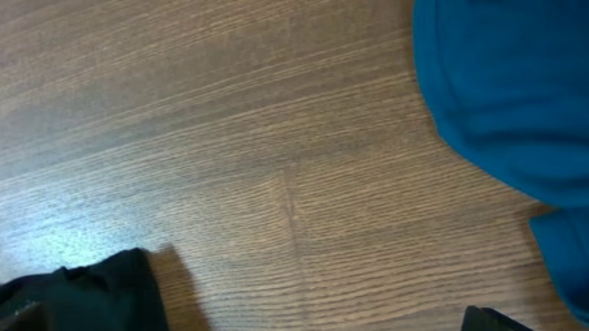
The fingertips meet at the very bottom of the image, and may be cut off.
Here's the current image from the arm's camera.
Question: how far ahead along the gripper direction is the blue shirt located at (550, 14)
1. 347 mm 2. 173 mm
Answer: 2

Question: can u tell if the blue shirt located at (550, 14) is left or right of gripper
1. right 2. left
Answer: 1

